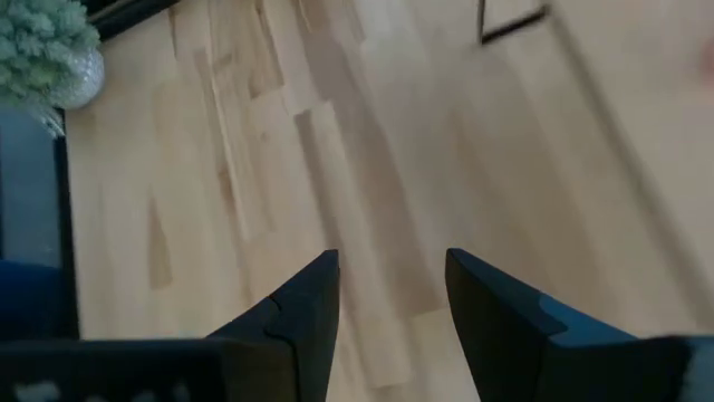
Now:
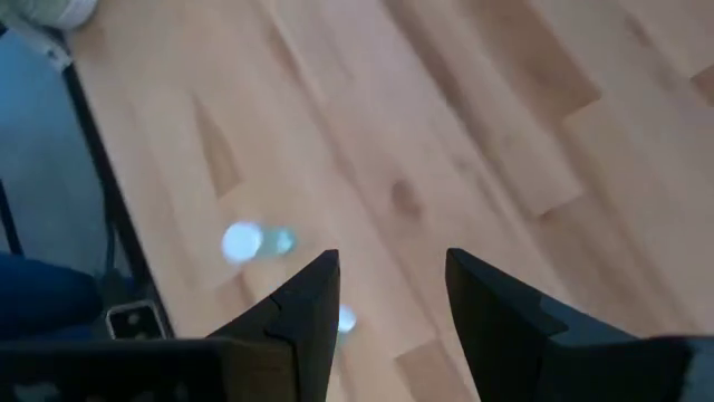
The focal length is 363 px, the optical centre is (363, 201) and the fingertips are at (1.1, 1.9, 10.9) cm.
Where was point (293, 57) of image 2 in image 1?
[233, 191]
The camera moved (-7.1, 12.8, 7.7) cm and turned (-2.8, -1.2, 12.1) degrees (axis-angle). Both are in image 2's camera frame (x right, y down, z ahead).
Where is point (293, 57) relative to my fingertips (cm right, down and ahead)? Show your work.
Match in image 1: (233, 191)
Lens distortion: small
Corrected for the turn = (233, 191) rotated by (2.8, 1.2, -12.1) degrees = (240, 200)
Shift in y = 200 − 57 = 143 px
Pixels from centre = 200 − 201 = -1 px
Depth = (focal length × move down − pixels from centre × move ahead) / shift = (363 × 12.8 − (-1) × 7.7) / 143 = (4646.4 − (-7.7)) / 143 = 4654.1 / 143 = 32.5 cm
Right of the camera = (x − centre x) × depth / focal length = (293 − 363) × 32.5 / 363 = -6.3 cm
Down from the camera = (y − centre y) × depth / focal length = (57 − 201) × 32.5 / 363 = -12.9 cm
From the fingertips = (right, down, depth) − fingertips = (-6.3, -12.9, 32.5) − (1.1, 1.9, 10.9) = (-7.4, -14.8, 21.6) cm
Between the fingers? no
